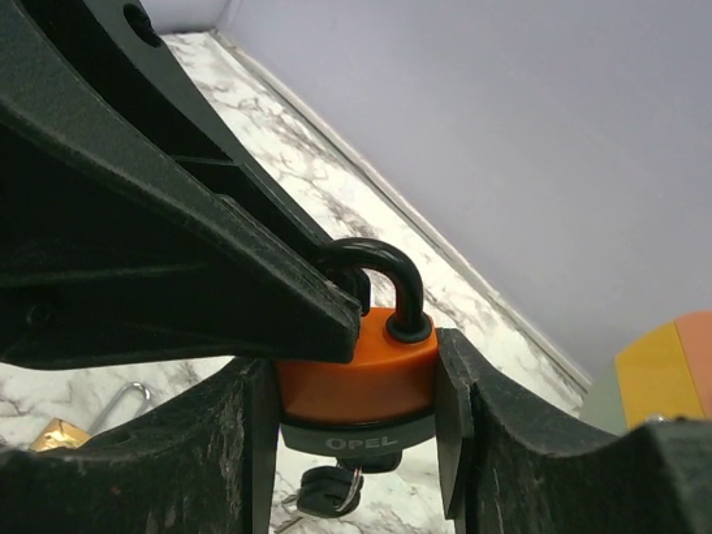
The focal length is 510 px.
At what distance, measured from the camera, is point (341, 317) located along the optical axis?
120 mm

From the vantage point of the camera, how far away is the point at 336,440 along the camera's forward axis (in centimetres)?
13.2

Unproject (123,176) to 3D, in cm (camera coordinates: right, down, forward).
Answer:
(-4.3, -1.7, 9.6)

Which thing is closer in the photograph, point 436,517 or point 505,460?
point 505,460

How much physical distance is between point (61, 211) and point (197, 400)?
45 mm

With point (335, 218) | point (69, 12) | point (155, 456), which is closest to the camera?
point (155, 456)

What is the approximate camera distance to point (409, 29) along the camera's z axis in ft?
2.090

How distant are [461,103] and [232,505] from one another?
0.614m

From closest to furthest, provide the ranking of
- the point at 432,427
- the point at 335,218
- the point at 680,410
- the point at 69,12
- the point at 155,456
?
1. the point at 155,456
2. the point at 69,12
3. the point at 432,427
4. the point at 680,410
5. the point at 335,218

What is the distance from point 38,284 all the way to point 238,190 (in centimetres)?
4.7

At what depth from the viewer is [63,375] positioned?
0.396 metres

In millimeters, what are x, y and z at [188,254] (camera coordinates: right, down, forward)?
(-35, -3, 108)

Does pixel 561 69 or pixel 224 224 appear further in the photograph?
pixel 561 69

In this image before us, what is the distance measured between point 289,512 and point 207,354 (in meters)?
0.323

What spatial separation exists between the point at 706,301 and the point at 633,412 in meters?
0.166

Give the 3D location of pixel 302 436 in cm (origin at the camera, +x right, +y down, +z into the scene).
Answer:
(-1.4, 4.4, 13.3)

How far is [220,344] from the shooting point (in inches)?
4.91

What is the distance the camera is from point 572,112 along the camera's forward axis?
558 millimetres

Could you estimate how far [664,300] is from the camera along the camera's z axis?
573 millimetres

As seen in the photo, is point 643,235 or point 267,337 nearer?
point 267,337

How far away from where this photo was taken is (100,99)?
0.335 feet

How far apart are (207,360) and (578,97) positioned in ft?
1.535

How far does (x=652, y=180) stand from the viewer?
533 mm
